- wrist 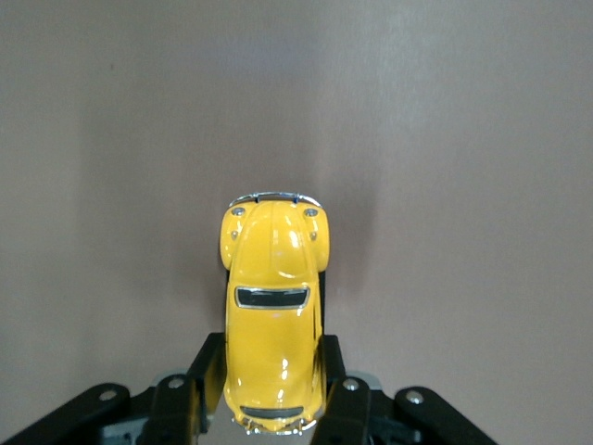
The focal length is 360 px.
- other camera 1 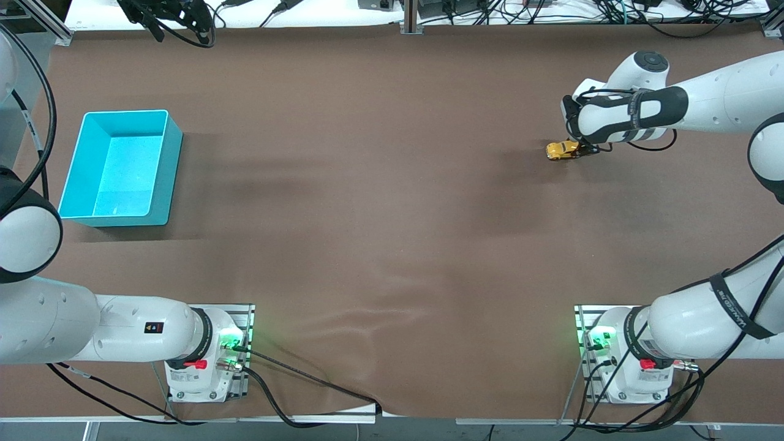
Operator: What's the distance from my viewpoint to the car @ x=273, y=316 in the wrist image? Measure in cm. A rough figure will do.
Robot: In camera coordinates, the car @ x=273, y=316 in the wrist image has a depth of 14 cm.
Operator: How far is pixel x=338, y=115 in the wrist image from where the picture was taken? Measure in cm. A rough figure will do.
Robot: Relative to the camera, pixel x=338, y=115 in the wrist image sits at a depth of 17 cm.
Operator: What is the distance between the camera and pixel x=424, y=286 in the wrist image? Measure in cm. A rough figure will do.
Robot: The estimated depth of pixel x=424, y=286 in the wrist image from the camera is 17 cm.
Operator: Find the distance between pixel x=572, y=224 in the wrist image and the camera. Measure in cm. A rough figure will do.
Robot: The camera depth at pixel x=572, y=224 in the wrist image is 17 cm.
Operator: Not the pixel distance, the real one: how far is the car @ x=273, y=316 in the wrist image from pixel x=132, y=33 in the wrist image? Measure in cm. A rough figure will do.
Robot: Measured in 3D, the distance from the car @ x=273, y=316 in the wrist image to pixel x=132, y=33 in the wrist image is 14 cm.
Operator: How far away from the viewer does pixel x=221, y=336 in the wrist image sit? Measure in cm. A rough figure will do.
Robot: The distance between the camera and pixel x=221, y=336 in the wrist image comes out to 15 cm.
